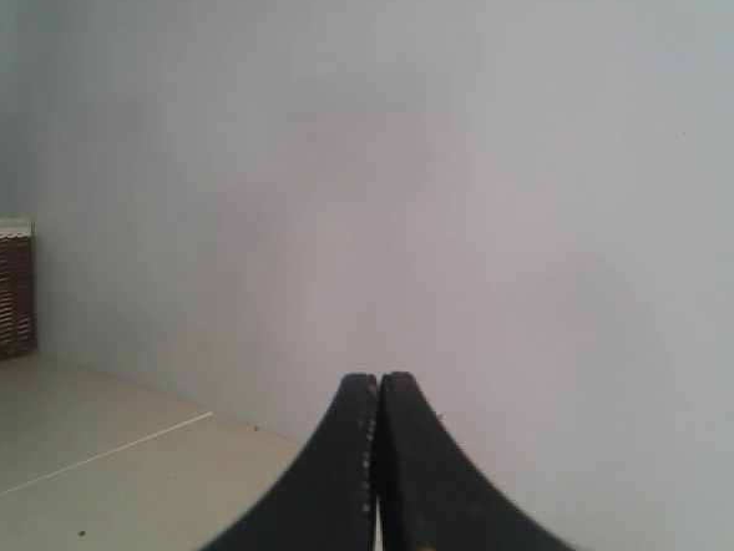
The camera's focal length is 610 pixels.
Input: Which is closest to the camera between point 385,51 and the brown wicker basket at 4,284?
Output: The nearer one is point 385,51.
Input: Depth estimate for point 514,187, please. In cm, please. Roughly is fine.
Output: Its depth is about 76 cm.
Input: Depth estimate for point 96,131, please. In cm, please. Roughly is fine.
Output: About 121 cm from the camera.
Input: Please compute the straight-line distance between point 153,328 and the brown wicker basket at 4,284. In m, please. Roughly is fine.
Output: I'd say 0.43 m.
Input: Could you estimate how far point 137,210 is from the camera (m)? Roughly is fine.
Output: Depth: 1.18 m.
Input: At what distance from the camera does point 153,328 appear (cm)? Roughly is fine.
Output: The depth is 123 cm.
